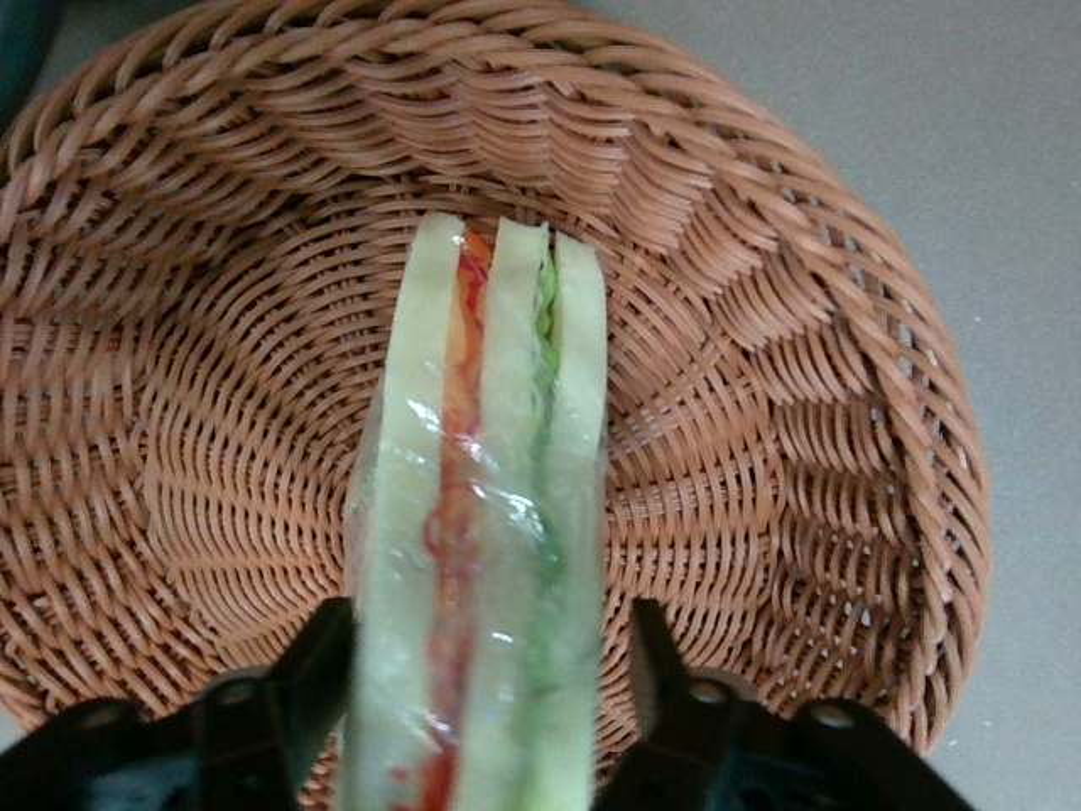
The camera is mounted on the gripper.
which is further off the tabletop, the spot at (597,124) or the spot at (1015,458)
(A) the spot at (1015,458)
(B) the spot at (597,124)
B

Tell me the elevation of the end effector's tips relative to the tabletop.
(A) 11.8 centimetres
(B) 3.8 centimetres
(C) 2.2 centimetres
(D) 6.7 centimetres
D

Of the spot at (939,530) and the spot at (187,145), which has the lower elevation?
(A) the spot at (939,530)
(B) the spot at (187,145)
B

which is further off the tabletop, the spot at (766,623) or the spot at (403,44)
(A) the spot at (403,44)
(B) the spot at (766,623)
A

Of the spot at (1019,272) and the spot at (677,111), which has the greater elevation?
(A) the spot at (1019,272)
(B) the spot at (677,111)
B

